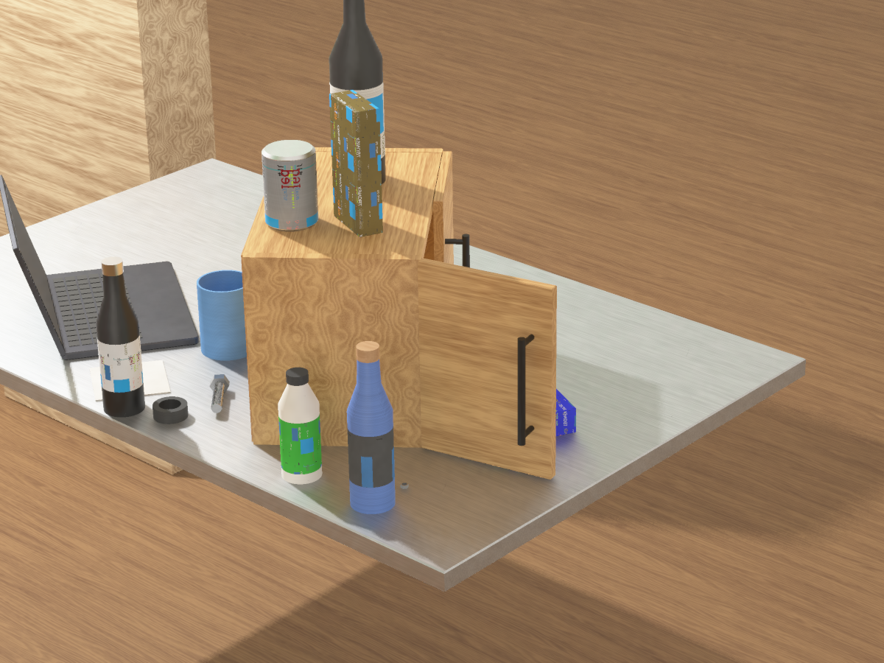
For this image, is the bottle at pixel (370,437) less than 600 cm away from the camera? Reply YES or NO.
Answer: YES
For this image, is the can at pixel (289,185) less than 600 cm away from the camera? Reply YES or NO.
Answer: YES
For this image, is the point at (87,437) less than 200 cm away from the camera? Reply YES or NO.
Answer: NO
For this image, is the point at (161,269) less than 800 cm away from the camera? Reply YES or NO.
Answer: YES
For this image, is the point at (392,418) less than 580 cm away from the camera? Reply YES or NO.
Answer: YES
